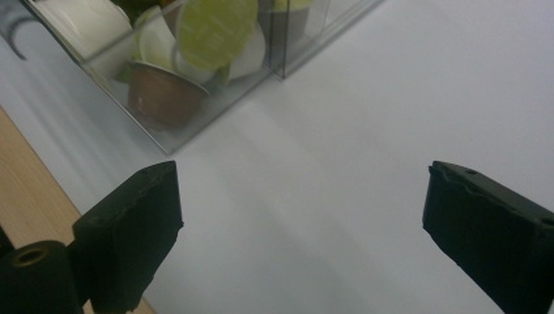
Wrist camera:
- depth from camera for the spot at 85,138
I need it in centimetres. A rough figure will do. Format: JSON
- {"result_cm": 20}
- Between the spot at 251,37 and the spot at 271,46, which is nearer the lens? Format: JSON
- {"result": "spot at 251,37"}
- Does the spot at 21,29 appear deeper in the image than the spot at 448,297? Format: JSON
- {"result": true}
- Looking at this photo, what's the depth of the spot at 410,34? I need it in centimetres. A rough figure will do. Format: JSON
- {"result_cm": 26}
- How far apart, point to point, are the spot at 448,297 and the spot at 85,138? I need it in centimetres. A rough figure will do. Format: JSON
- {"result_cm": 26}
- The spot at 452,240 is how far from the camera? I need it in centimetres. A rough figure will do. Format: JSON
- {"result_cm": 8}
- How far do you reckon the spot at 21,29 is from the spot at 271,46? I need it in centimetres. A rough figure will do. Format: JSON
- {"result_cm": 23}
